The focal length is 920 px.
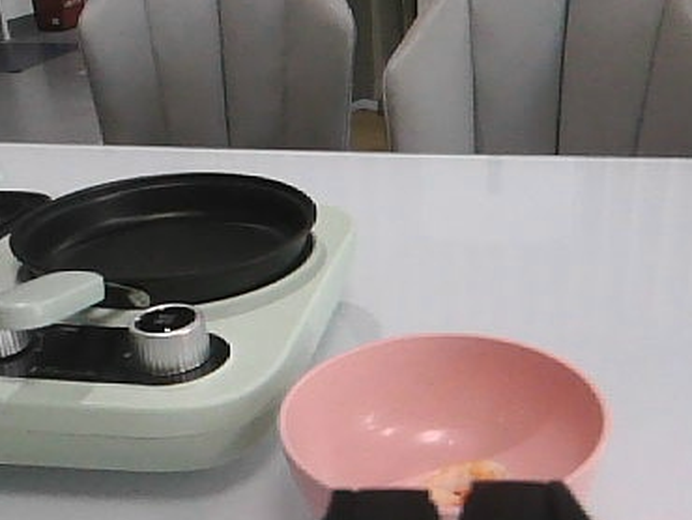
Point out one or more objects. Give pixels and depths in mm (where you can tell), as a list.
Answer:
- shrimp (462,476)
- pink bowl (444,410): 421 mm

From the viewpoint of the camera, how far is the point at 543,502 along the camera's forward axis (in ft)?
0.35

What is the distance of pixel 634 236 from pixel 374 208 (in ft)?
0.70

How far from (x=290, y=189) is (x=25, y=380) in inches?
8.59

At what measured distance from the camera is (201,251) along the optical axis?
0.55 meters

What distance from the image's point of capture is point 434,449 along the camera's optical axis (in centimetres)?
41.3

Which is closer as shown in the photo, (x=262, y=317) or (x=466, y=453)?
(x=466, y=453)

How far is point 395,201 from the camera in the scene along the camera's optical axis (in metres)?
0.79

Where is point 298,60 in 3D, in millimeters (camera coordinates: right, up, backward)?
(-87, 370, -1756)

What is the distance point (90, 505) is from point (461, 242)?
36.0 cm

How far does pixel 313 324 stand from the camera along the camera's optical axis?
464 millimetres

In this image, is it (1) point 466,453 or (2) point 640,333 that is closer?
(1) point 466,453

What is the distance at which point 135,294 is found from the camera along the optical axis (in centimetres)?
46.3

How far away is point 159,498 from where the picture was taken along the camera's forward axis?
1.383 ft

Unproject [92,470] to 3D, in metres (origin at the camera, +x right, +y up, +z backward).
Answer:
(-0.119, -0.100, -0.445)

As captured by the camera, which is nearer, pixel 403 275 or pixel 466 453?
pixel 466 453

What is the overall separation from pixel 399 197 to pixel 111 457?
0.44 m

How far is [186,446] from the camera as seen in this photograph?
0.39m
